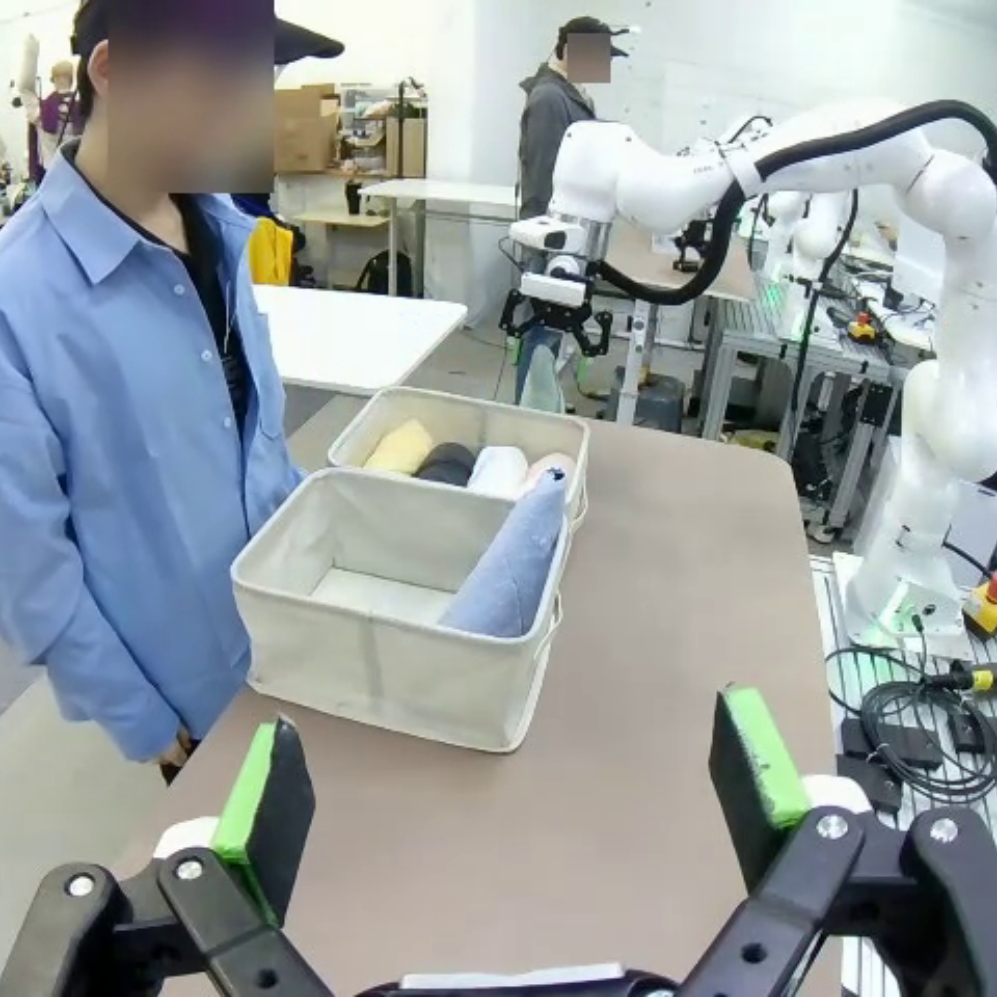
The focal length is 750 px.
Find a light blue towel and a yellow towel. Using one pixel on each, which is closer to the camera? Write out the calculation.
Light blue towel: pixel (499, 597), depth ≈ 68.5 cm
Yellow towel: pixel (401, 451), depth ≈ 97.5 cm
Depths: 68.5 < 97.5
Closer to the camera: light blue towel
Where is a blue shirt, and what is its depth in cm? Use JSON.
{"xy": [111, 493], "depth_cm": 66.6}
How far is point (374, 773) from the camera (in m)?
0.647
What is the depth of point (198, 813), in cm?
59.5
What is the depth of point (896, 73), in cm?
331.1
